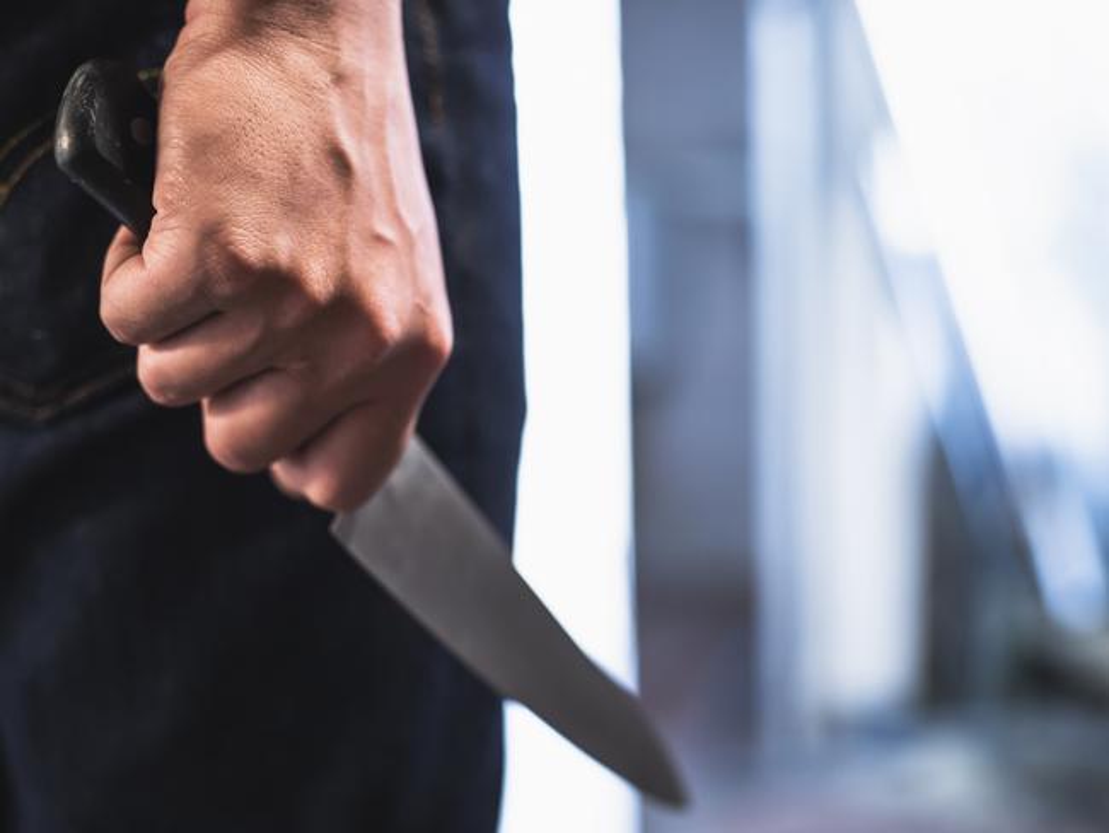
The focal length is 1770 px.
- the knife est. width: 3.3 centimeters.
